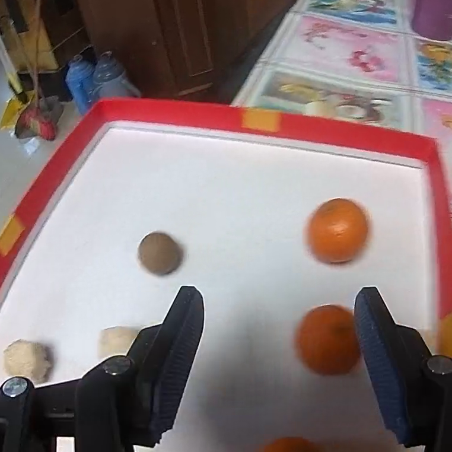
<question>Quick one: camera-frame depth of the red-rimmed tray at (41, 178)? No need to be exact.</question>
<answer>21 cm</answer>
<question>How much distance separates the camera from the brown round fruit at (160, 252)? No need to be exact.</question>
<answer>19 cm</answer>
